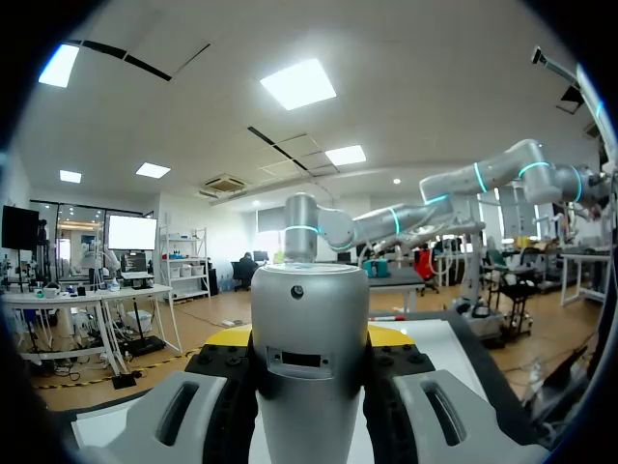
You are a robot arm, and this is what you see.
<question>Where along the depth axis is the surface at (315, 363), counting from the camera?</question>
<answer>0.070m</answer>
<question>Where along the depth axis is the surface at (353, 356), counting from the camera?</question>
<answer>0.073m</answer>
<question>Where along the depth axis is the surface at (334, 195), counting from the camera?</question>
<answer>5.154m</answer>
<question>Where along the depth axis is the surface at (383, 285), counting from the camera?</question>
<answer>1.545m</answer>
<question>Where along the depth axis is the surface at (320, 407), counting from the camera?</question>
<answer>0.064m</answer>
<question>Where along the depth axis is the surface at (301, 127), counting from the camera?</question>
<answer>2.415m</answer>
